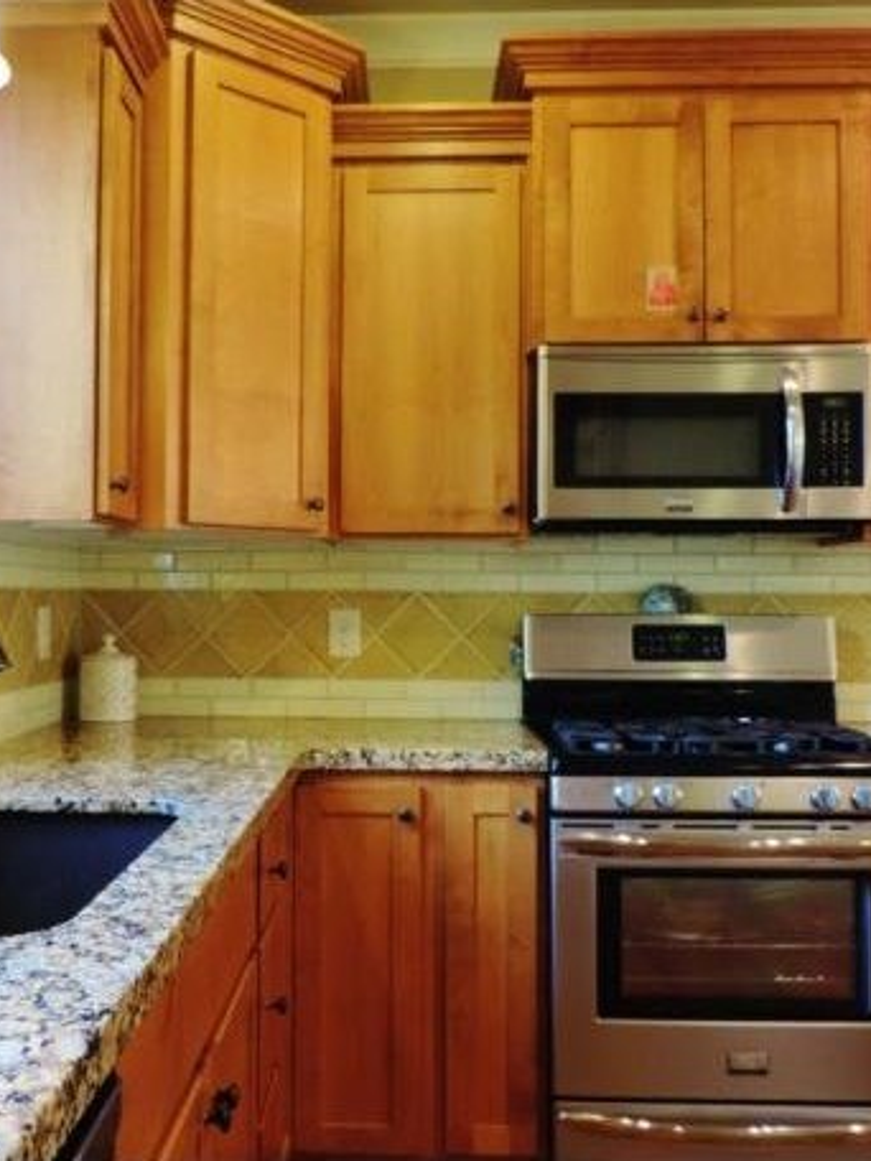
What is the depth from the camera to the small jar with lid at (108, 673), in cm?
259.0
